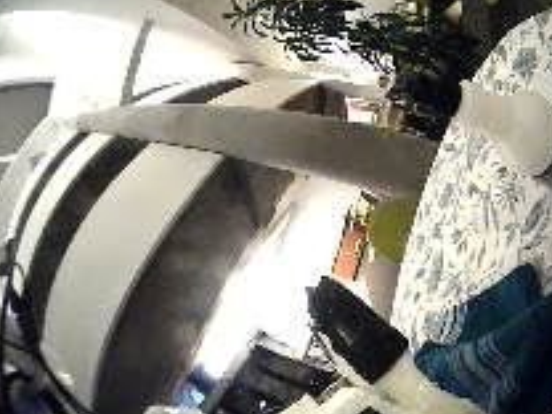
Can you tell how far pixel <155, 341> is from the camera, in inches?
about 75.4 inches
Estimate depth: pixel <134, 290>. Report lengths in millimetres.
about 1538 millimetres
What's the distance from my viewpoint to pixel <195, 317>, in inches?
about 101.9 inches
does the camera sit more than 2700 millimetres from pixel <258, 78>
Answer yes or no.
yes
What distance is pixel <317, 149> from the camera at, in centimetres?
about 175.8 centimetres
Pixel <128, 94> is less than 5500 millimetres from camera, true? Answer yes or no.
yes
